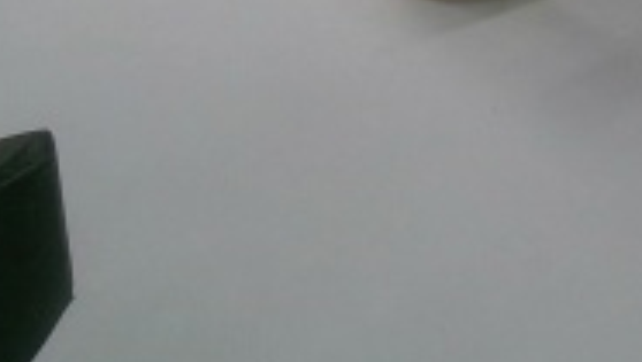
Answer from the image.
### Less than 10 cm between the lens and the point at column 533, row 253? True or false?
False

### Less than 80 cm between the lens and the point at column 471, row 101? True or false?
True

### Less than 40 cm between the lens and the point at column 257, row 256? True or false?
True

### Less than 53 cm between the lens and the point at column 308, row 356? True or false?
True

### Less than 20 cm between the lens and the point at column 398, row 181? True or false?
False

